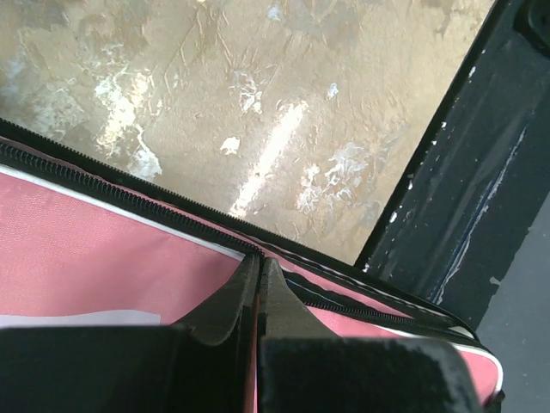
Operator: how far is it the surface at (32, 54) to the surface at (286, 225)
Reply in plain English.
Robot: distance from the surface at (32, 54) to the surface at (286, 225) is roughly 152 mm
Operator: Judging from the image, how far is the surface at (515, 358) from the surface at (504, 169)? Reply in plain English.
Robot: Measured in 3D, the distance from the surface at (515, 358) to the surface at (504, 169) is 154 mm.
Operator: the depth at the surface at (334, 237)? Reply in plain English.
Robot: Looking through the camera, the surface at (334, 237) is about 212 mm away.
